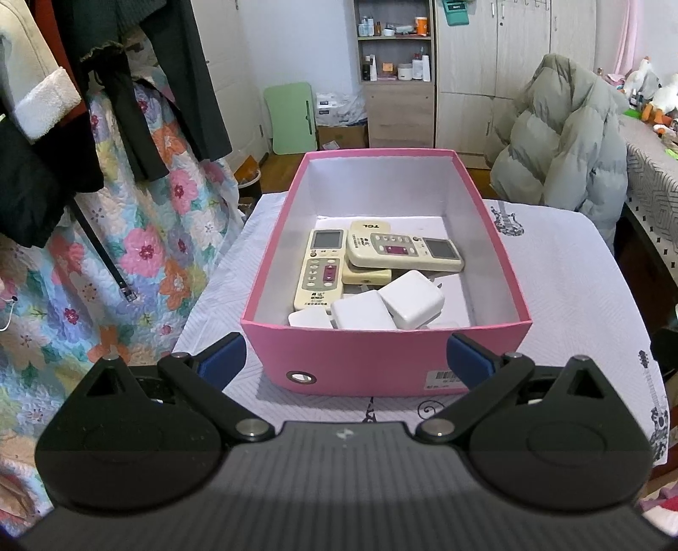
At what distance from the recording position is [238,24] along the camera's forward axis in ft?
5.738

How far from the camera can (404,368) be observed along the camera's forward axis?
22.5 cm

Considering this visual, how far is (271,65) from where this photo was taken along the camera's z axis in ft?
6.790

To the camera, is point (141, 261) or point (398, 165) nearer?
point (398, 165)

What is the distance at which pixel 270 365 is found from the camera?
0.797 ft

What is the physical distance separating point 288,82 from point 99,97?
5.970 ft

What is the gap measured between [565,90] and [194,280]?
55.98 inches

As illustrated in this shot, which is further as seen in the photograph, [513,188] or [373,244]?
[513,188]

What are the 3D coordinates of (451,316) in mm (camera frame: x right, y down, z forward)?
(120, 59, 332)

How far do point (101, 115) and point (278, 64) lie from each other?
1.845m

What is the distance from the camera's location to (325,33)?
184.6 cm

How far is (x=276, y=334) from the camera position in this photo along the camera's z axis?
209 mm

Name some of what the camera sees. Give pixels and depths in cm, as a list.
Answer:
- white cloth-covered table [571, 288]: 33.8 cm
- pink box [364, 360]: 22.1 cm
- floral quilt [126, 237]: 72.8 cm

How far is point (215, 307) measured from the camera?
36.1 centimetres

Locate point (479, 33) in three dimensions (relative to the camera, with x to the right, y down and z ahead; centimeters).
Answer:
(83.0, -139.4, 139.8)

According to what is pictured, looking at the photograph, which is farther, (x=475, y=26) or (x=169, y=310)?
(x=475, y=26)

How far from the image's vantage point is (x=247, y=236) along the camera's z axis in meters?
0.464

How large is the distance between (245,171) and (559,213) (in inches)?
61.05
